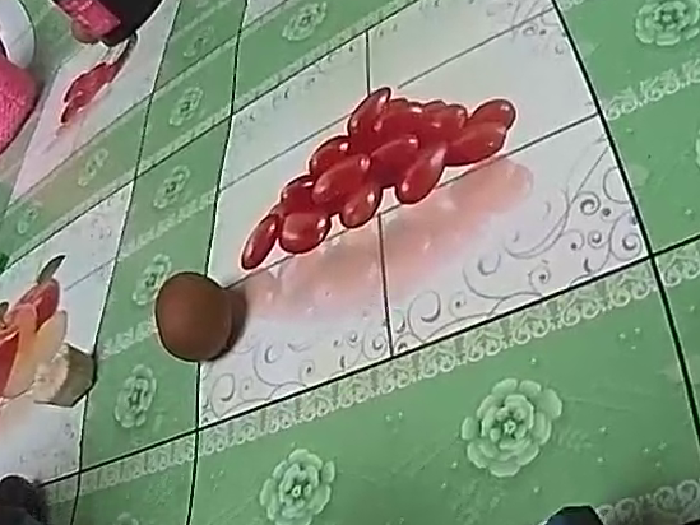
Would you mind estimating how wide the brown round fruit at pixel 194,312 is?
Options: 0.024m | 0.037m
0.024m
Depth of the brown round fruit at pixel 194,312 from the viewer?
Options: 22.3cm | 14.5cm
22.3cm
